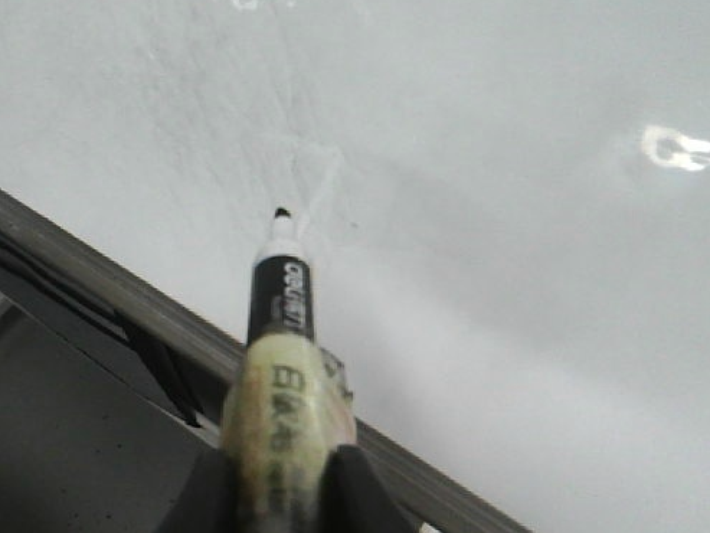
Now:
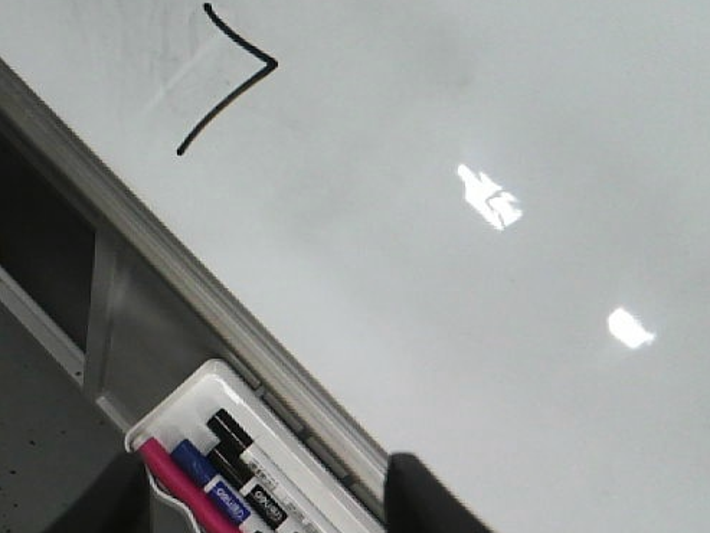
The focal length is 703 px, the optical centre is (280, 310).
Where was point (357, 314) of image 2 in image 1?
[610, 469]
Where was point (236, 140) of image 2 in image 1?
[383, 286]
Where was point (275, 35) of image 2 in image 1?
[392, 154]
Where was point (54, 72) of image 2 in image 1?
[172, 265]
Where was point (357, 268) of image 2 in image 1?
[590, 409]
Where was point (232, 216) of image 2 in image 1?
[404, 375]
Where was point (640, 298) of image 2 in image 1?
out of view
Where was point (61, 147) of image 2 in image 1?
[200, 341]
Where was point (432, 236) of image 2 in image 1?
[690, 348]
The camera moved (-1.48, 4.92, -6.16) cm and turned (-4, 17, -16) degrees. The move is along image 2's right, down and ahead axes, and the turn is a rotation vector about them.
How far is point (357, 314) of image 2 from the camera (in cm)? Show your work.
Same point in image 1: (610, 469)
Lens distortion: small
Corrected for the turn = (610, 469) rotated by (4, -17, 16) degrees = (337, 458)
Disparity in y = 458 − 314 = 144 px
Pixels from centre = 458 − 310 = 148 px
Depth = (focal length × move down − pixels from centre × move ahead) ÷ disparity = (703 × 4.92 − 148 × (-6.16)) ÷ 144 = (3458.76 − (-911.68)) ÷ 144 = 4370.44 ÷ 144 = 30.4 cm
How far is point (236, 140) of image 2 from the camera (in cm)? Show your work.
Same point in image 1: (383, 286)
Lens distortion: small
Corrected for the turn = (383, 286) rotated by (4, -17, 16) degrees = (185, 237)
Disparity in y = 237 − 140 = 97 px
Pixels from centre = 237 − 310 = -73 px
Depth = (focal length × move down − pixels from centre × move ahead) ÷ disparity = (703 × 4.92 − (-73) × (-6.16)) ÷ 97 = (3458.76 − 449.68) ÷ 97 = 3009.08 ÷ 97 = 31.0 cm
